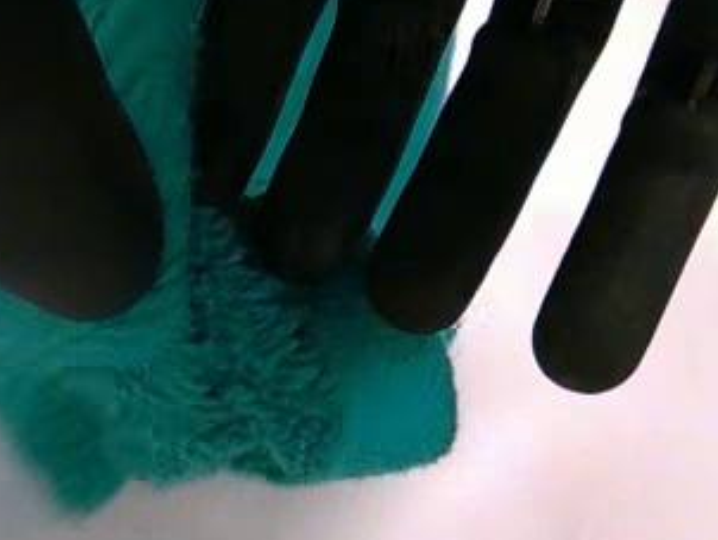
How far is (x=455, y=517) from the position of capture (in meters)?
0.267

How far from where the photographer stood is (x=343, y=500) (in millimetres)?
241

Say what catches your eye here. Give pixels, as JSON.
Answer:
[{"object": "green towel", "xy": [236, 388]}]

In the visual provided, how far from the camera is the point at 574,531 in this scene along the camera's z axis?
298 millimetres

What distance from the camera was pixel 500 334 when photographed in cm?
31.8
